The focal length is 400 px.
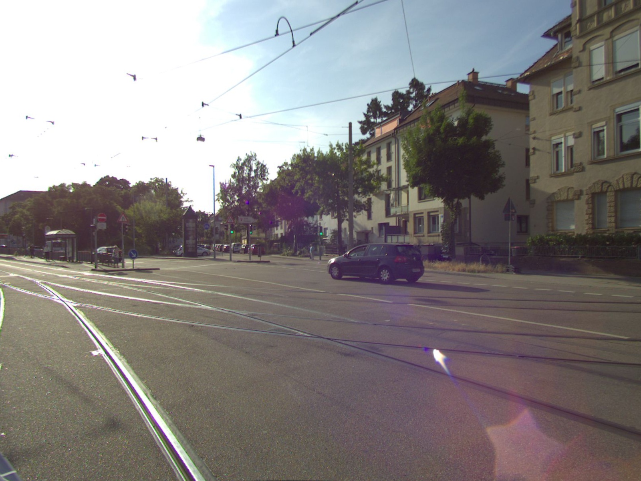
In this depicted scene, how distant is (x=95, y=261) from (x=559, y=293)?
32.7 m

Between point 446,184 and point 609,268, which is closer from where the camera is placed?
point 609,268

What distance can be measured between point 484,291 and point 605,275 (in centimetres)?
786

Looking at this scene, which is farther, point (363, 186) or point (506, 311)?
point (363, 186)

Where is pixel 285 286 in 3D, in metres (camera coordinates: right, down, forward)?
(-1.19, 1.49, 13.25)

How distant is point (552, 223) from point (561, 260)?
8373 mm

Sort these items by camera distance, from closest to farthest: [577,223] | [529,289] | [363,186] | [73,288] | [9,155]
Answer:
[529,289] → [73,288] → [9,155] → [577,223] → [363,186]

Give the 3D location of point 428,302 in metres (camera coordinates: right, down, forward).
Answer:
(2.53, 1.42, 9.67)

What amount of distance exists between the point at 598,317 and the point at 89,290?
13.5m

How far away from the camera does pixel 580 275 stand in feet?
53.6

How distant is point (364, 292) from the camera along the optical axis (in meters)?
11.8

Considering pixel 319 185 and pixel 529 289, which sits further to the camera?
pixel 319 185

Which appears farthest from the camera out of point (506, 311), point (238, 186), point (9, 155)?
point (238, 186)

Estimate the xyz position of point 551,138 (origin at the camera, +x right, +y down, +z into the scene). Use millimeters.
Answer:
(14791, -6415, 26819)

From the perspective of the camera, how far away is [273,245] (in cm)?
6629

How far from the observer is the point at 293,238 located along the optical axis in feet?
187

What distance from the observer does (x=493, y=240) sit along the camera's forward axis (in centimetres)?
3501

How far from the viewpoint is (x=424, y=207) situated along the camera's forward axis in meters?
35.5

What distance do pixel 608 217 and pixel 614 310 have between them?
16.4 meters

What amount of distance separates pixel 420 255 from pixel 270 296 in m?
5.60

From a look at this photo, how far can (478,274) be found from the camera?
18.6 meters

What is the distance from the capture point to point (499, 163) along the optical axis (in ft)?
71.1

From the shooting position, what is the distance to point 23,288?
1342 centimetres
